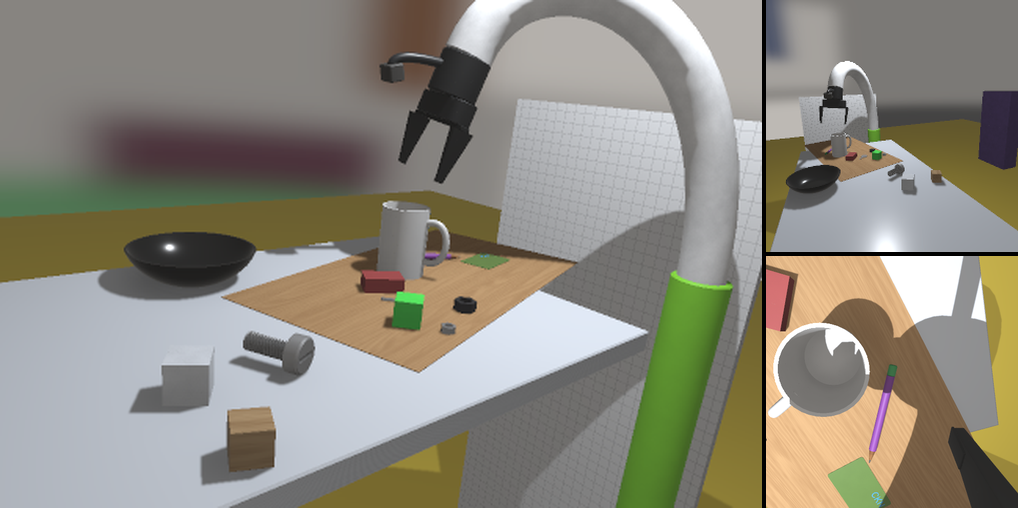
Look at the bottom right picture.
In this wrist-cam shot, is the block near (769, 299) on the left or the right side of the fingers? Left.
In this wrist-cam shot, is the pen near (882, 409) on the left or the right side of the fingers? Right.
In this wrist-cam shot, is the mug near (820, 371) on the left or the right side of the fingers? Left.
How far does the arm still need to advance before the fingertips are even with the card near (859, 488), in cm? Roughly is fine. 10 cm.
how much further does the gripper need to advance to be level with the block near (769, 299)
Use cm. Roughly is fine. 14 cm.
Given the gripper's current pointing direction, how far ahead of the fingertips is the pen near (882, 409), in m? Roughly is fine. 0.13 m.
